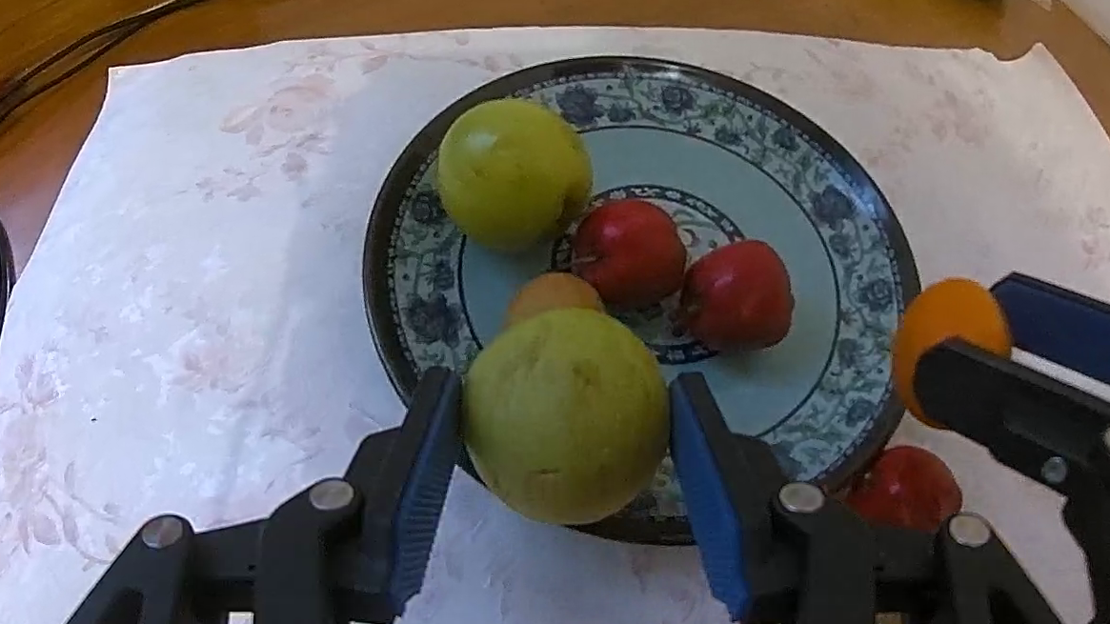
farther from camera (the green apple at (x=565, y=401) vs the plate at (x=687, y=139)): the plate
